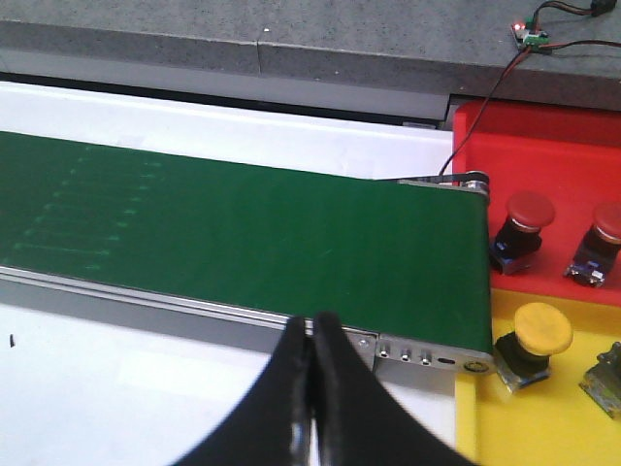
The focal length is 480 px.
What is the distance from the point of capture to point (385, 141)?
0.567m

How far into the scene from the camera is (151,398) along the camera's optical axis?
0.379 metres

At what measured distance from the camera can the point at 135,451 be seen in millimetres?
355

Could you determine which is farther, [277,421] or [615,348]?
[615,348]

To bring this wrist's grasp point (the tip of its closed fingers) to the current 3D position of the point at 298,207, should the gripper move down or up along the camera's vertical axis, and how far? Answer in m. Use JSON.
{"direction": "up", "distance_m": 0.044}

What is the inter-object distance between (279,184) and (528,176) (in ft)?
0.918

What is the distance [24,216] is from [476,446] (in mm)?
398

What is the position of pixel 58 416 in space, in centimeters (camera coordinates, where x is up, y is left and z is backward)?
(-15.1, 19.2, -37.3)

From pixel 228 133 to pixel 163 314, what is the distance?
0.818ft

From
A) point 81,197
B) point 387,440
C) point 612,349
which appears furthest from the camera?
point 81,197

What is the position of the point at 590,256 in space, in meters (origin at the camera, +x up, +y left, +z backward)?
(-0.030, -0.240, -0.408)

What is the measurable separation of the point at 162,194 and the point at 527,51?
0.397m

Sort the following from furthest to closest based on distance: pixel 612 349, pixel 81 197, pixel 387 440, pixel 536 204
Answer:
1. pixel 81 197
2. pixel 536 204
3. pixel 612 349
4. pixel 387 440

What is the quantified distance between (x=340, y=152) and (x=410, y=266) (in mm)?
225

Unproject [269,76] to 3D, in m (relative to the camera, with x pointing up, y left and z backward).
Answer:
(0.173, 0.045, -0.568)

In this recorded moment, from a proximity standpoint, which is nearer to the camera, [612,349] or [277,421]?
[277,421]

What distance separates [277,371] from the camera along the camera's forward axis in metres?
0.086

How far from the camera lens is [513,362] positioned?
35.7 centimetres

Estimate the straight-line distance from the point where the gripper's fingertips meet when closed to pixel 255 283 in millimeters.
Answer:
248

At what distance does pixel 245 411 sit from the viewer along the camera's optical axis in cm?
7.5

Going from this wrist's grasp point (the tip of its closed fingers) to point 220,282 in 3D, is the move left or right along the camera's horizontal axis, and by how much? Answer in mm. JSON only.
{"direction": "left", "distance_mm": 69}

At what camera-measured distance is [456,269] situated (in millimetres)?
366

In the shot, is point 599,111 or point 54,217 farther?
point 599,111

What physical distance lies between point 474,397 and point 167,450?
226mm

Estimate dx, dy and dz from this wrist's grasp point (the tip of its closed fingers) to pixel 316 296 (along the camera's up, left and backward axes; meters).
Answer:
(-0.023, -0.004, -0.236)

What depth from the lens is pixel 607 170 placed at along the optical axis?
0.522 meters

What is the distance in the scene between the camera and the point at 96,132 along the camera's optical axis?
59.2 cm
